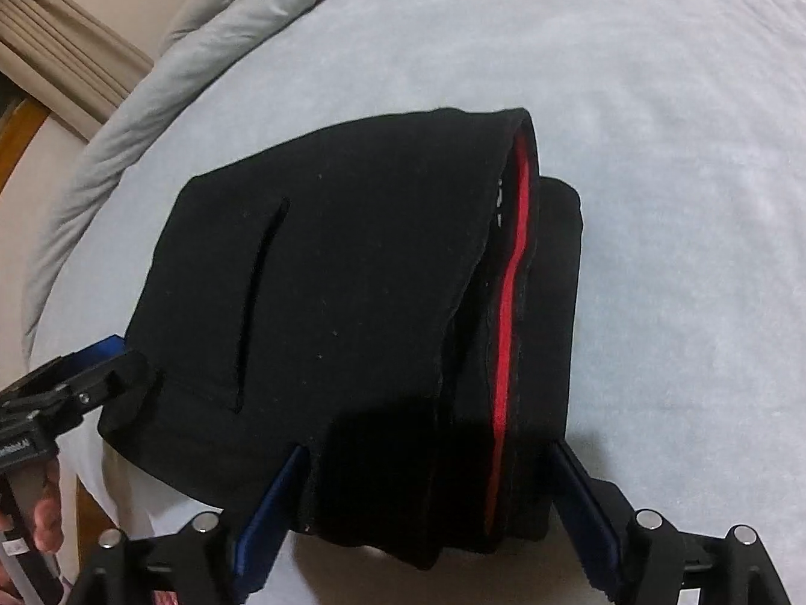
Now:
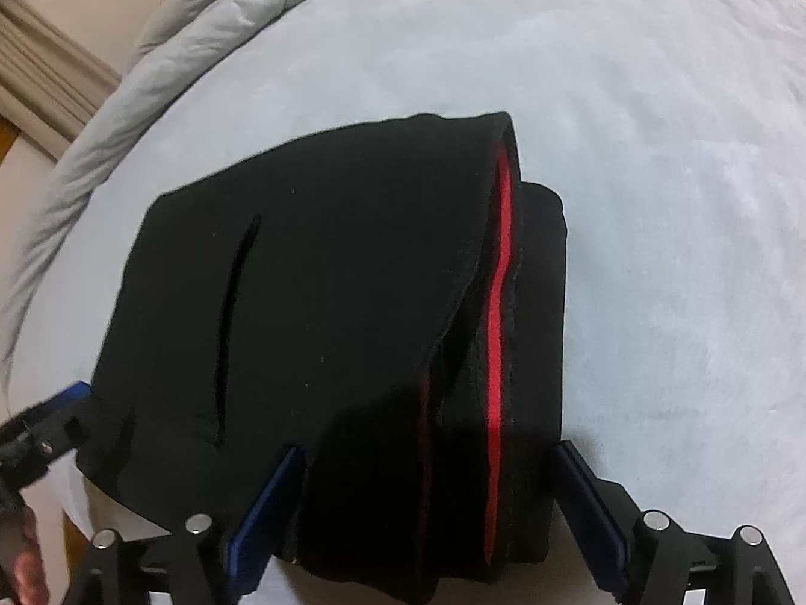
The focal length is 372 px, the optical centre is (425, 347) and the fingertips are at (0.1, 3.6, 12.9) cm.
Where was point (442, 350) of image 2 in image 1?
[453, 330]
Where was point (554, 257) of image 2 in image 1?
[569, 249]
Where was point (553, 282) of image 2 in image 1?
[566, 272]
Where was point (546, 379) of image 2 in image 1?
[555, 360]
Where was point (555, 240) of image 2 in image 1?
[571, 232]
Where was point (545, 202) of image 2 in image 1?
[562, 196]
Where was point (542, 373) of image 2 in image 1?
[551, 355]
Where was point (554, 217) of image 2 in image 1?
[571, 211]
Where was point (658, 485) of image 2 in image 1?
[660, 476]
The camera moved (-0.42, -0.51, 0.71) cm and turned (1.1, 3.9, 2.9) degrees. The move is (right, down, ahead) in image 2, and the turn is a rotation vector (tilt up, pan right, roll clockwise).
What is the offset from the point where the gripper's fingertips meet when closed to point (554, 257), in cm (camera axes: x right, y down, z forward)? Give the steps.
Same point in image 1: (569, 249)
Lens distortion: too large to triangulate
Depth: about 14.0 cm
Right of the camera: about 5.2 cm
Down from the camera: about -3.6 cm
Offset = (right, down, depth) - fingertips = (5.2, -3.6, 14.0) - (0.1, 3.6, 12.9) = (5.1, -7.2, 1.1) cm
Between the fingers? no
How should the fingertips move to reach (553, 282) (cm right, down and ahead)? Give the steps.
Same point in image 1: (566, 272)
Lens distortion: too large to triangulate
Depth: about 13.6 cm
Right of the camera: about 4.9 cm
Down from the camera: about -2.5 cm
Offset = (right, down, depth) - fingertips = (4.9, -2.5, 13.6) - (0.1, 3.6, 12.9) = (4.8, -6.1, 0.7) cm
Between the fingers? no
